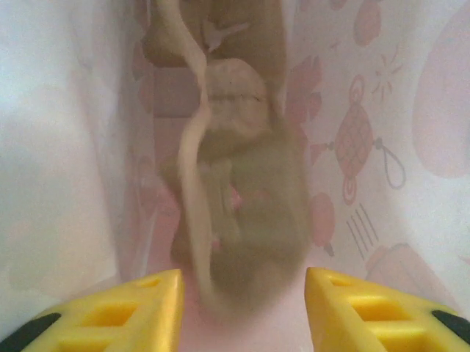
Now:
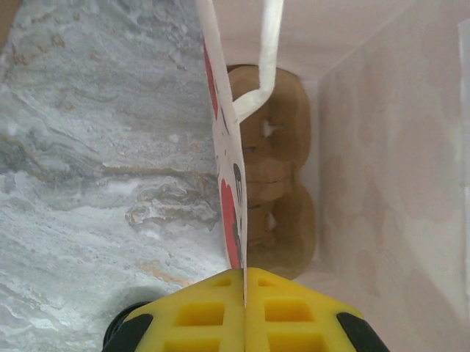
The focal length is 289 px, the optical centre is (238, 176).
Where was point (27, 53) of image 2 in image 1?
out of view
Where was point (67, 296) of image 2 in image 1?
out of view
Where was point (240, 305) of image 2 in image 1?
on the gripper
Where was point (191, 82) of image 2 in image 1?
out of view
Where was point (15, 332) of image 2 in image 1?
out of view
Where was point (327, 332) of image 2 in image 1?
on the gripper
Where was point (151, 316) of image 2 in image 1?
on the gripper
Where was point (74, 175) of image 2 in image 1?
out of view
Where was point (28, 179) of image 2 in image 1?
out of view
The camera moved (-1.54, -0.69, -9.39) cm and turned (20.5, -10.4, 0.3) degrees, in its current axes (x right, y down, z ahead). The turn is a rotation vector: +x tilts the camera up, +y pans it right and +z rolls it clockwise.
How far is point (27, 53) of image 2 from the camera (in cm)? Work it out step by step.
Match in image 1: out of view, so can't triangulate
Depth: about 31.6 cm
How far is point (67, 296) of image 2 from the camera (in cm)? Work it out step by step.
Match in image 1: out of view, so can't triangulate
Depth: about 33.1 cm
